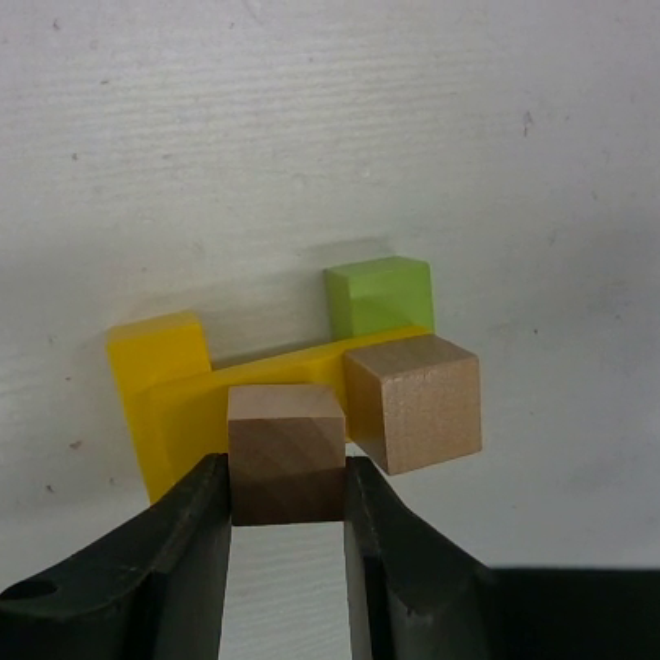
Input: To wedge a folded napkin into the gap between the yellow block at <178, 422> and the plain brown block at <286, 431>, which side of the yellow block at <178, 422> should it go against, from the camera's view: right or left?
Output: right
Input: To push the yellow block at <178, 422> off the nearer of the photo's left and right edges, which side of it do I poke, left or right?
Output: right
